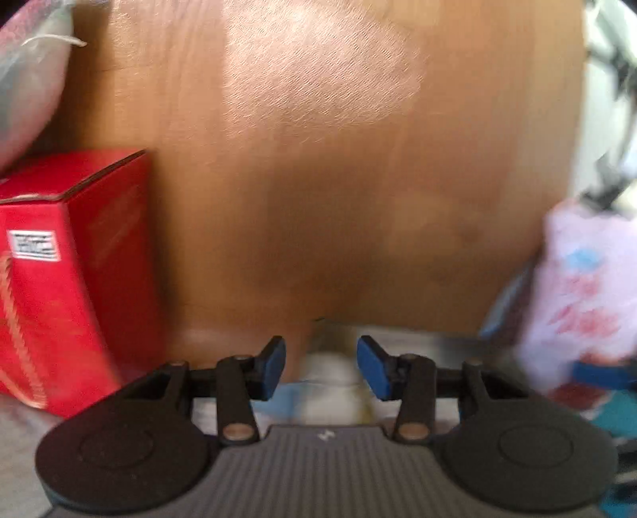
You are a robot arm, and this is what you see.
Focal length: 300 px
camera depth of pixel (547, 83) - 157 millimetres
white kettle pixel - no white kettle visible
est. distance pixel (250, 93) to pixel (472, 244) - 217 millimetres
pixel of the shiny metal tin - not in this picture
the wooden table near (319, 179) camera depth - 199 millimetres
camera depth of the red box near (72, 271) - 102 millimetres
